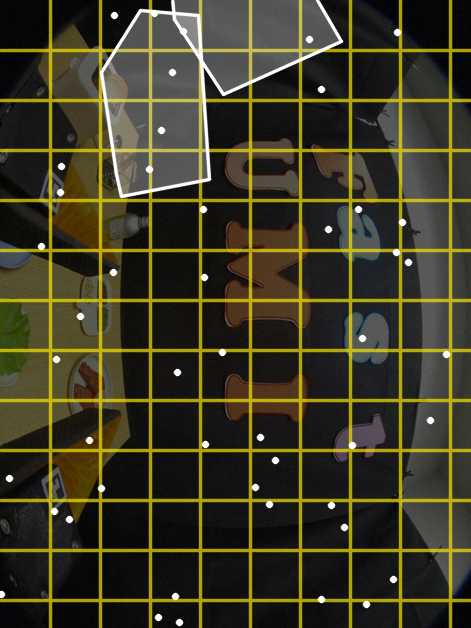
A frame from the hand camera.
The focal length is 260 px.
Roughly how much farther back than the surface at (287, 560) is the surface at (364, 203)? about 0.303m
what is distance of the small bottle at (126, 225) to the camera about 0.557m
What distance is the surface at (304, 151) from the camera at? about 0.909m
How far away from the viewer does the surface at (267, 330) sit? about 0.836m
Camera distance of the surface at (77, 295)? about 0.524m
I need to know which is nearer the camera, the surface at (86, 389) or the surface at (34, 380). the surface at (34, 380)
